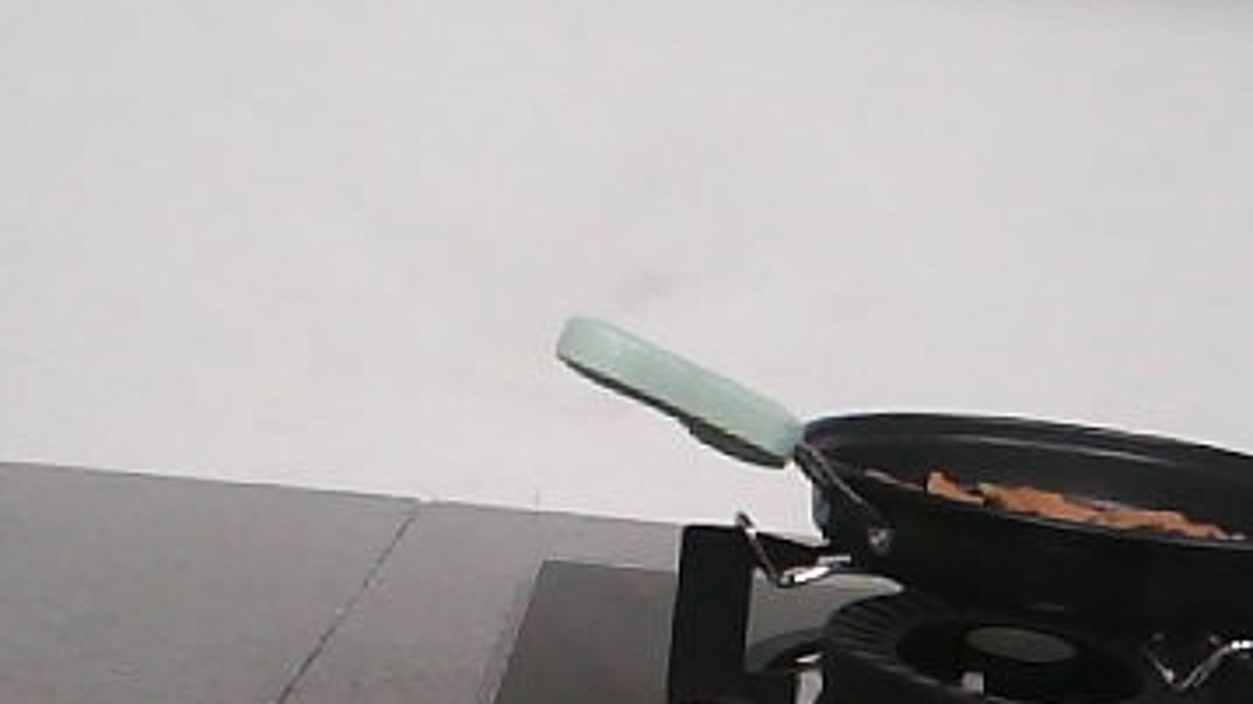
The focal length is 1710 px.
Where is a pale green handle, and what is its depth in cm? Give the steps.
Pixel: (677, 387)
Edge pixels: (560, 333), (795, 450)
Apparent span = √((795 - 560)² + (450 - 333)²) = 263 px
True span ≈ 6.5 cm
Distance from the camera = focal length × true span / apparent span = 1710 × 6.5 / 263 = 42.3 cm
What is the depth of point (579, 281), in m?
0.731
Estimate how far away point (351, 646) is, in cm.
55.5
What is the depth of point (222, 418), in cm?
74.6
